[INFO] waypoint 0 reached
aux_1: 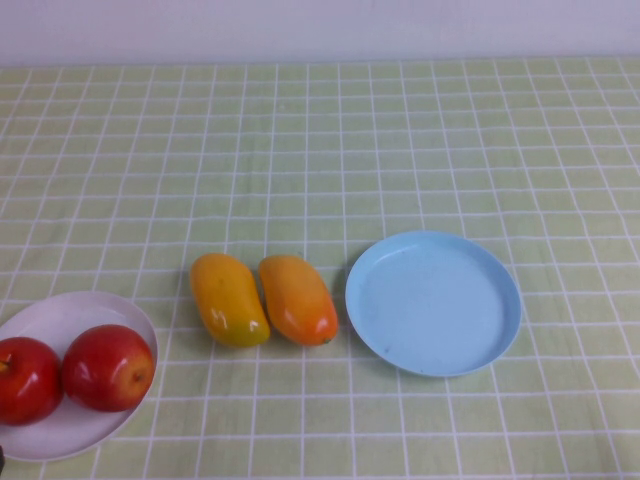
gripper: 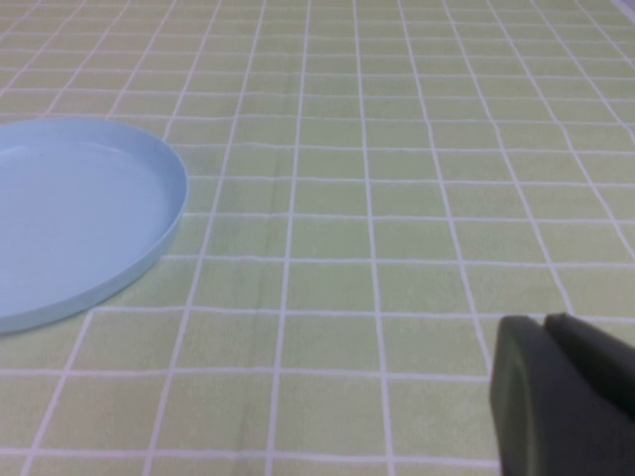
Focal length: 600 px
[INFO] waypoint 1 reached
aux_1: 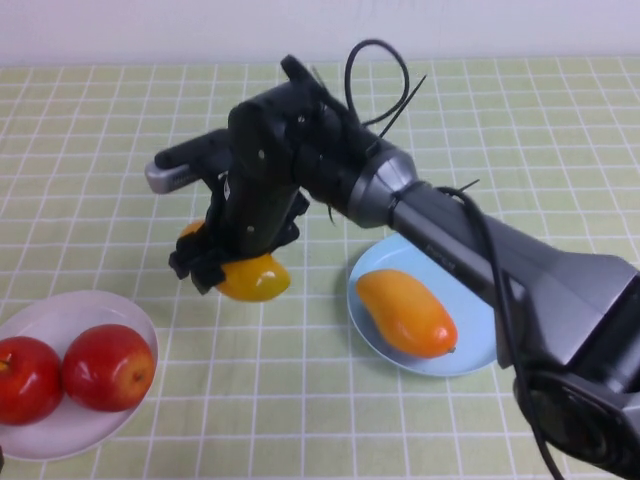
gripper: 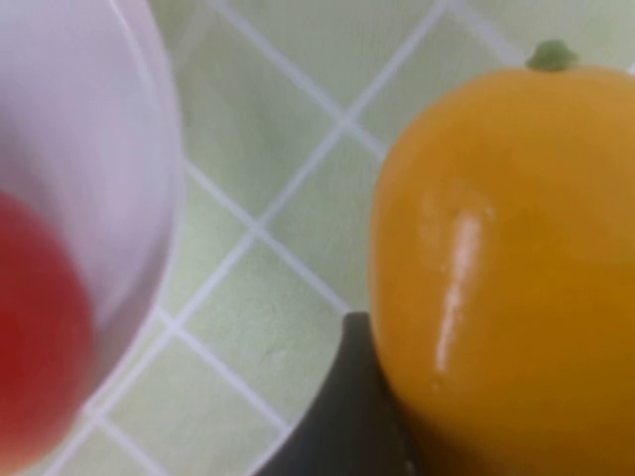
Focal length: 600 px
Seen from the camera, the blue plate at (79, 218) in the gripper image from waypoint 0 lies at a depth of 37.5 cm.
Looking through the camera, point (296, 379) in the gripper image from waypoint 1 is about 19.6 cm away.
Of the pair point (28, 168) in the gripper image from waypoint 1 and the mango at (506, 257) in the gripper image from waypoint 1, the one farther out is point (28, 168) in the gripper image from waypoint 1.
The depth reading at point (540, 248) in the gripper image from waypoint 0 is 35.9 cm.
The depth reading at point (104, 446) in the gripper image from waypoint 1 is 20.8 cm.
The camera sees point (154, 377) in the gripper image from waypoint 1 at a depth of 20.6 cm.
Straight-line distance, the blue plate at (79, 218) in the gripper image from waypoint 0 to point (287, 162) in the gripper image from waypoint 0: 14.3 cm.
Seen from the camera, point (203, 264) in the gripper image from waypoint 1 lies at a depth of 19.9 cm.
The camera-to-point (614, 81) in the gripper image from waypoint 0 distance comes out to 53.3 cm.
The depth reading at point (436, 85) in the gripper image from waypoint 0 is 52.5 cm.
